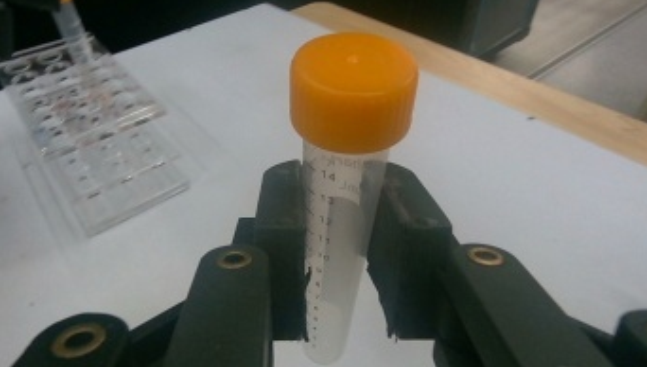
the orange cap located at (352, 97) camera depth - 0.060m
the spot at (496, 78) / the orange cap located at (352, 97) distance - 0.464m
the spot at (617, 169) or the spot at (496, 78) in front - the spot at (617, 169)
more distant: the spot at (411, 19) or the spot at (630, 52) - the spot at (630, 52)
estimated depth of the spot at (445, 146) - 0.349m
